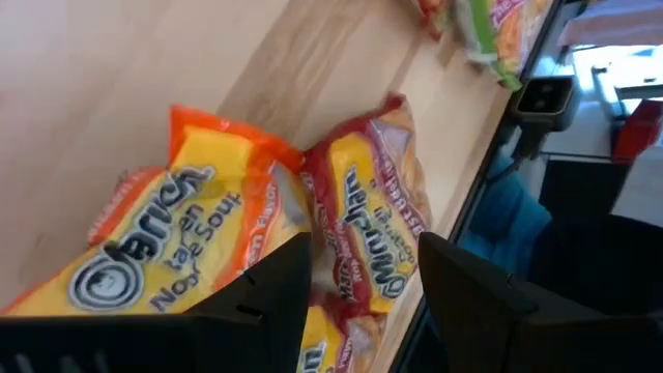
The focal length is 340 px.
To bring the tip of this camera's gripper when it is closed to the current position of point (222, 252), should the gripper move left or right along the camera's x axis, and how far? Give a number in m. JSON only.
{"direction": "left", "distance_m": 0.061}

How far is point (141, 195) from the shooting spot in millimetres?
129

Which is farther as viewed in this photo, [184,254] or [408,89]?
[408,89]

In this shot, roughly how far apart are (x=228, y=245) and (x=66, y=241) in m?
0.069

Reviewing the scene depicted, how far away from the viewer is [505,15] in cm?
28.4

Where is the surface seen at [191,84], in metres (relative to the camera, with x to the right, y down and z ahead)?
(-0.072, -0.053, 0.167)

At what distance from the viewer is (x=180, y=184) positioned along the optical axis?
13.8 cm

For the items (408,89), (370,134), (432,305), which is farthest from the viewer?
(408,89)

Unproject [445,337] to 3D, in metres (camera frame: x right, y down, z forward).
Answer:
(0.029, 0.038, 0.087)

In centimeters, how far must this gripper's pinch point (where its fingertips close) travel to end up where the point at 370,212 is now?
9.0

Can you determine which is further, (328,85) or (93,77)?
(328,85)

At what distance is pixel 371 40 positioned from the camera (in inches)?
9.32

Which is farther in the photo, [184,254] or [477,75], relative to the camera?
[477,75]

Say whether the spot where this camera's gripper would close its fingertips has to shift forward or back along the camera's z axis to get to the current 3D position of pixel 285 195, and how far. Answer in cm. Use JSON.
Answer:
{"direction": "forward", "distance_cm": 6.9}

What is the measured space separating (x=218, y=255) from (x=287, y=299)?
3.45 inches

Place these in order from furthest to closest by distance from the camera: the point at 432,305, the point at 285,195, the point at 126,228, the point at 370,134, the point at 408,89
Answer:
the point at 408,89 → the point at 370,134 → the point at 285,195 → the point at 126,228 → the point at 432,305

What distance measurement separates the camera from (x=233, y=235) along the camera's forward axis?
0.155 m

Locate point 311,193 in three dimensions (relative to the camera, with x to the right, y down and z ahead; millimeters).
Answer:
(-14, 2, 199)

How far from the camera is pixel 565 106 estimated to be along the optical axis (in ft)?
1.036

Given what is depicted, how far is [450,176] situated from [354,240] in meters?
0.170

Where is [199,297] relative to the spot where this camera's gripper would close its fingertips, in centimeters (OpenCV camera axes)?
(-6.9, 2.8, 3.5)

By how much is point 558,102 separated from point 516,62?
5.8 cm

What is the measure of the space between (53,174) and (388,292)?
17.8 cm

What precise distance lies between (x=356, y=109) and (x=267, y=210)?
0.109m

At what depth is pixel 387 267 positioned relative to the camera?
7.95 inches

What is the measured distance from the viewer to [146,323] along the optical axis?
0.035 metres

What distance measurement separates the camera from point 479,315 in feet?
0.231
